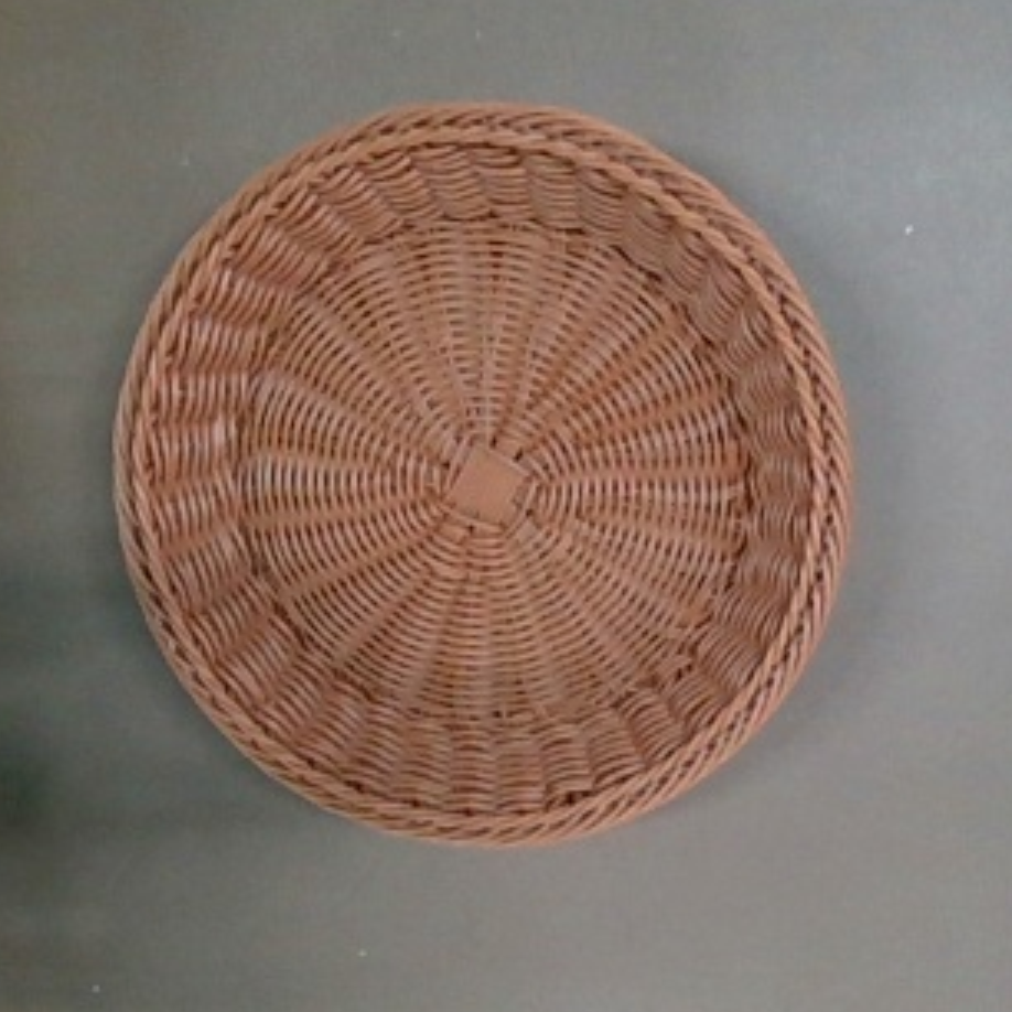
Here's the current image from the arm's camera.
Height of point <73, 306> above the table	0.0 inches
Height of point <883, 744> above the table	0.0 inches
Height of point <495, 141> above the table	2.0 inches
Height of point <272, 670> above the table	1.1 inches
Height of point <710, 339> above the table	0.6 inches
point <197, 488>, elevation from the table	1.1 inches
